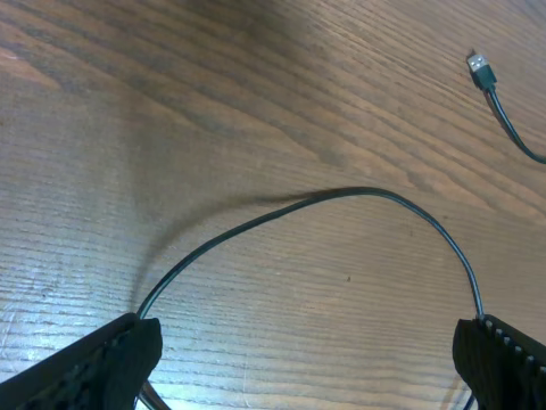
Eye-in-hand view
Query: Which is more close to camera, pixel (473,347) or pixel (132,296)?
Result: Pixel (473,347) is nearer the lens.
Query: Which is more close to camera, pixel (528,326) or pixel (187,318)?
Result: Pixel (187,318) is nearer the lens.
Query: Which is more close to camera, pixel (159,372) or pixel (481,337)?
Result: Pixel (481,337) is nearer the lens.
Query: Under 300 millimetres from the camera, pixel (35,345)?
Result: Yep
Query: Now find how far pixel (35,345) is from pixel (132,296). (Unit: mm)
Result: Approximately 53 millimetres.
